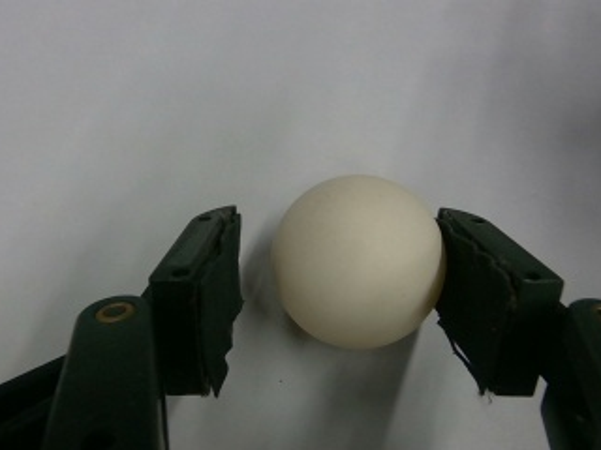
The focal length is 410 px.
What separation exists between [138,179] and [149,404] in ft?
0.292

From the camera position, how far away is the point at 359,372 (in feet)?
0.351

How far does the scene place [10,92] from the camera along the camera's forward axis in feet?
0.434

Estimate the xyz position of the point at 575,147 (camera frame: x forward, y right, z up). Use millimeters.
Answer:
(142, 96, 27)

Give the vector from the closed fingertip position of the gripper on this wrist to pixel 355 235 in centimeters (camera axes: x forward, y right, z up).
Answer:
(-3.7, 0.1, 0.6)

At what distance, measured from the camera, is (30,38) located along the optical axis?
0.465 ft

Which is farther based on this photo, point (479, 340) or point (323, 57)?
point (323, 57)

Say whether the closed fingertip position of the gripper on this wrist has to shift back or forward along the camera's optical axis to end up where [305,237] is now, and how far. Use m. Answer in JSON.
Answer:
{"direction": "back", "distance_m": 0.034}

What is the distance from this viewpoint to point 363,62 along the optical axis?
149 millimetres

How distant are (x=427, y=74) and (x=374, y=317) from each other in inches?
4.05

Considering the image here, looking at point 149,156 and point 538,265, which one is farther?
point 149,156

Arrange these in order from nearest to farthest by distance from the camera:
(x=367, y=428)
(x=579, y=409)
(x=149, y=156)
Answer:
(x=579, y=409) < (x=367, y=428) < (x=149, y=156)

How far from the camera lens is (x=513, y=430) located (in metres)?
0.105

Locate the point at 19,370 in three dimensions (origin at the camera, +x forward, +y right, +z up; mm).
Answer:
(100, -70, -36)

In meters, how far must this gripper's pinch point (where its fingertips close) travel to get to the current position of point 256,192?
0.031

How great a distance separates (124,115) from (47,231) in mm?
44

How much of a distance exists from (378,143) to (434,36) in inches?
2.26

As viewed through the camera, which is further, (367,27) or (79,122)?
(367,27)

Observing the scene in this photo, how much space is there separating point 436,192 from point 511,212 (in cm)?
2.5

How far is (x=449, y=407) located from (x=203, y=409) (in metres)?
0.063

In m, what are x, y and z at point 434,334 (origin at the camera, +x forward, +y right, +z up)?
(0.113, 0.037, -0.030)

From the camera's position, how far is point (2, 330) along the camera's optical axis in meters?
0.104

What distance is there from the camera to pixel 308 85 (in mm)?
143

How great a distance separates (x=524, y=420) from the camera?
0.106 metres

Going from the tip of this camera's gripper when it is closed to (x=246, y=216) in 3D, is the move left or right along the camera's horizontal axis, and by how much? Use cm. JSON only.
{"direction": "left", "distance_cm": 2.5}

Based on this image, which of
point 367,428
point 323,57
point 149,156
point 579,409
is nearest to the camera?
point 579,409

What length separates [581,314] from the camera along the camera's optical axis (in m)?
0.065
